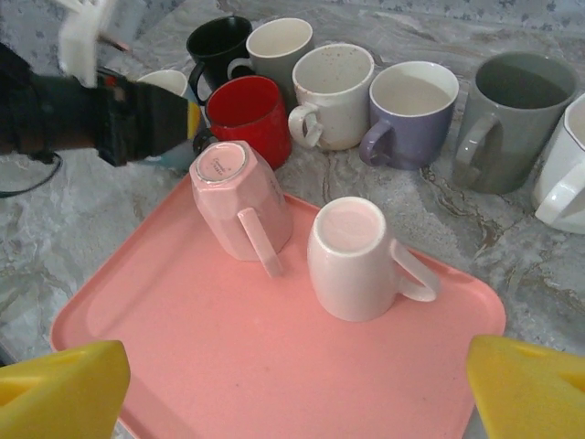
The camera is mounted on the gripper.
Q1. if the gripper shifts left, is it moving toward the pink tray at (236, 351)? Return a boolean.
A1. True

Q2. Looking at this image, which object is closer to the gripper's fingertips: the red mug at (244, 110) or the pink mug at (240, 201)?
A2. pink mug

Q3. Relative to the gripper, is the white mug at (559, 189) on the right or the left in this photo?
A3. right

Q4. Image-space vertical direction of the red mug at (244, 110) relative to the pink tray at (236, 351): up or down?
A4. up

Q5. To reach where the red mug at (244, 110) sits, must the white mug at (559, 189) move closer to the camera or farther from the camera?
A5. farther

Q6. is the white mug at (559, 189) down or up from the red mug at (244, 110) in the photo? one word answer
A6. down

